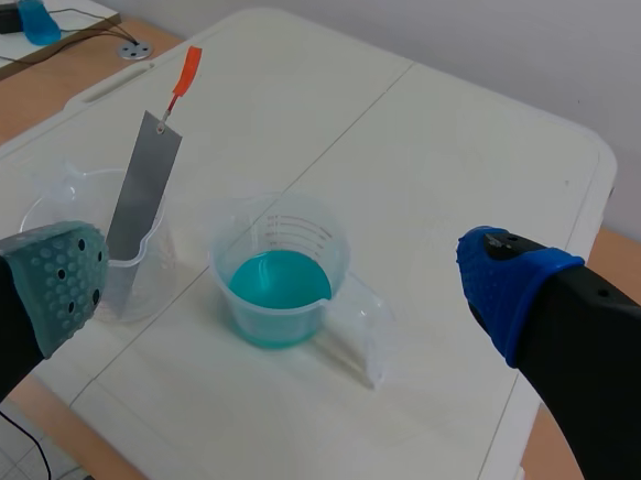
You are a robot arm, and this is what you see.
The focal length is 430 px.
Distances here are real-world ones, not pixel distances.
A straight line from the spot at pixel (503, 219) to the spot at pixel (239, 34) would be 17 inches long.
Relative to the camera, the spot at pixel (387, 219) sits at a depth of 17 inches.
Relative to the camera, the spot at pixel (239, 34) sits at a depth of 24 inches.
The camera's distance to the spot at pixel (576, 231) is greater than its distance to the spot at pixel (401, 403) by 5 inches.
